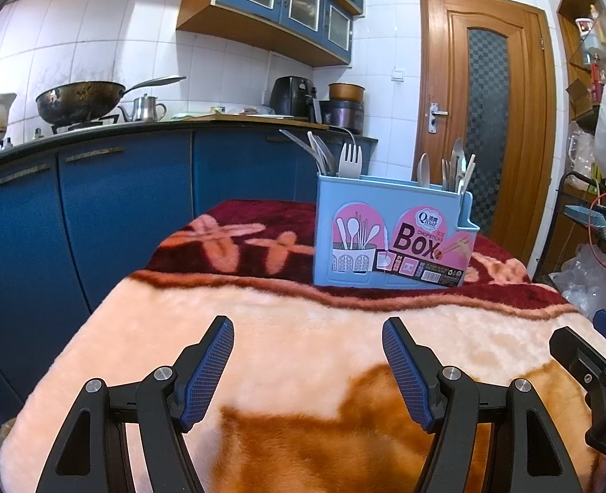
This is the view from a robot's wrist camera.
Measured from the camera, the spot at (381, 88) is 140 centimeters away.
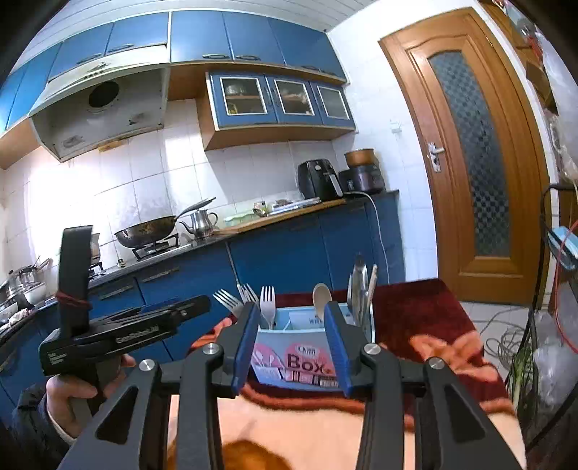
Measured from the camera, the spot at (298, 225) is 100 centimeters away.
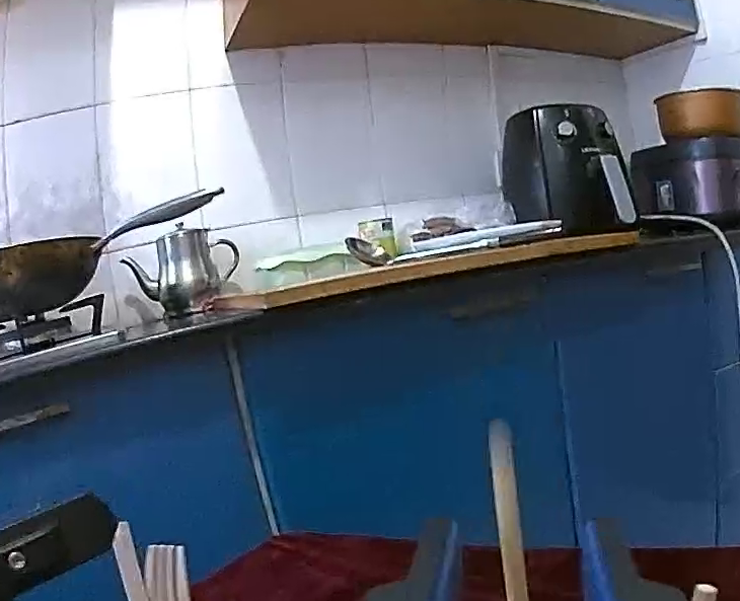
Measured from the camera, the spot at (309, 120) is 128 centimeters away.
